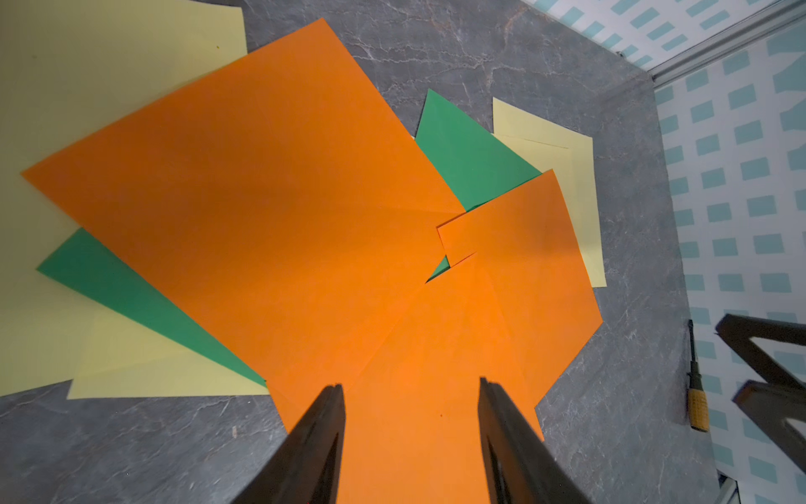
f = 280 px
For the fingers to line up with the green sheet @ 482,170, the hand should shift 7 cm to the right.
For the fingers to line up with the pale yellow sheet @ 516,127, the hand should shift 12 cm to the right.
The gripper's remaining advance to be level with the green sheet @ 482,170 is 21 cm.
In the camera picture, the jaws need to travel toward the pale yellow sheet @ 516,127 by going up.
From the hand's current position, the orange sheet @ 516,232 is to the right.
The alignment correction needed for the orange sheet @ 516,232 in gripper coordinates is 11 cm to the right and 3 cm down.
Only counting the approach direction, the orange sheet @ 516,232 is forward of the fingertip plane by 20 cm.
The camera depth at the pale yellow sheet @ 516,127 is 31 cm.
